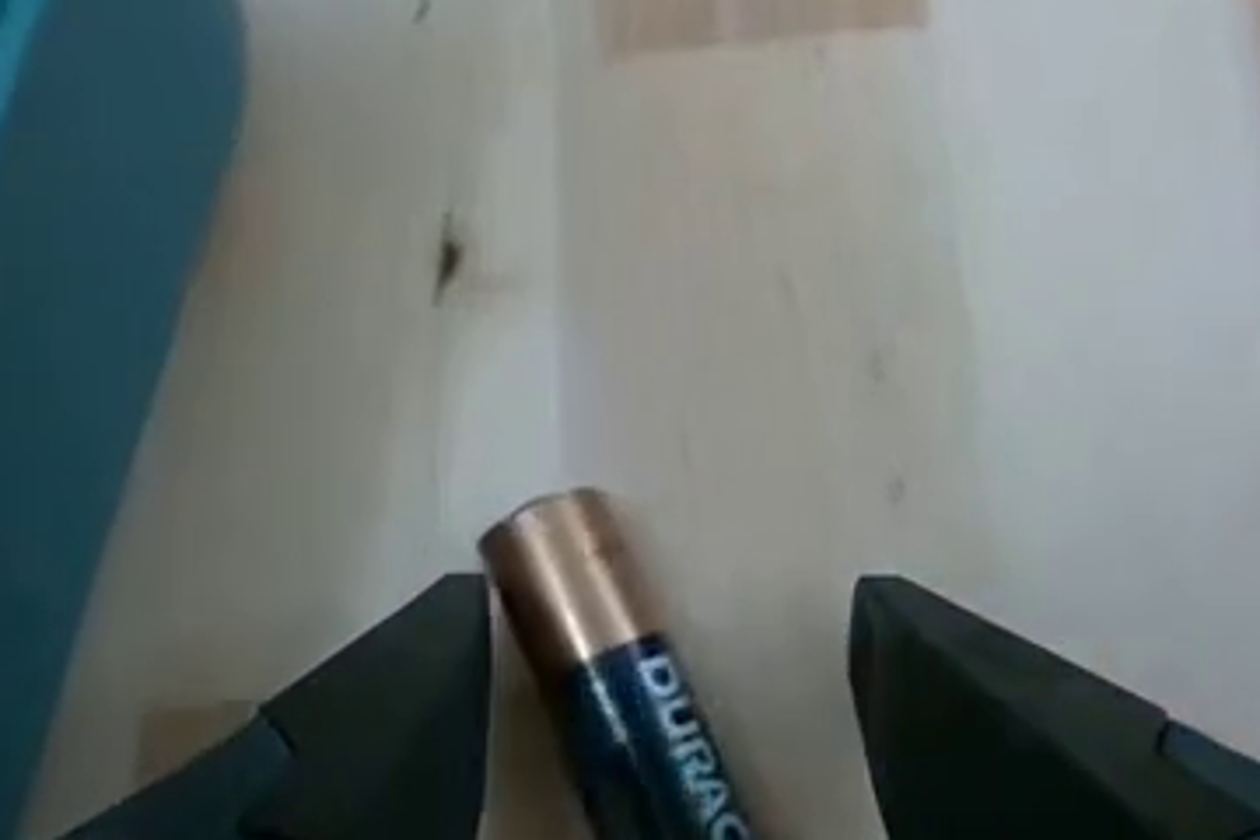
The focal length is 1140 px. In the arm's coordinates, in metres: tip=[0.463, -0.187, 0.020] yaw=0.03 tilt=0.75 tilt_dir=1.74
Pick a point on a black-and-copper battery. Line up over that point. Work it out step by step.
Black-and-copper battery: pixel (645, 806)
Where the gripper would land: (672, 642)
Offset right in the image: about -0.003 m
Offset up in the image: about -0.015 m
Image right, in the arm's axes = (cos(yaw), sin(yaw)) = (cos(0.03), sin(0.03)) = (1.000, 0.030)
Image up, in the arm's axes = (-sin(yaw), cos(yaw)) = (-0.030, 1.000)
Move = offset right * image right + offset up * image up = -0.003 * (1.000, 0.030) + (-0.015) * (-0.030, 1.000) = (-0.003, -0.015) m
New position = tip + move = (0.463, -0.187) + (-0.003, -0.015) = (0.460, -0.202) m
Distance to move = sqrt((-0.003)^2 + (-0.015)^2) = 0.015 m
Lined up to begin with (within 0.02 m)? 0.015 < 0.02, so yes
